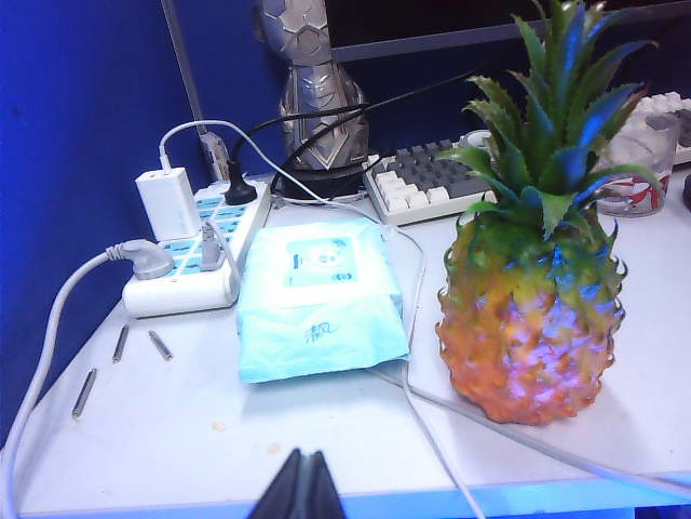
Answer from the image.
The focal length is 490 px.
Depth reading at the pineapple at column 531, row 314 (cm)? about 23.6 cm
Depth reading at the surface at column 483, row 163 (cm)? about 22.7 cm
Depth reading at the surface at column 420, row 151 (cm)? about 62.5 cm
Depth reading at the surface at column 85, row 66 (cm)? about 47.0 cm
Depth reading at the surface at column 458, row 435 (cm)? about 29.4 cm
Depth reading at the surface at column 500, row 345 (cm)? about 25.2 cm
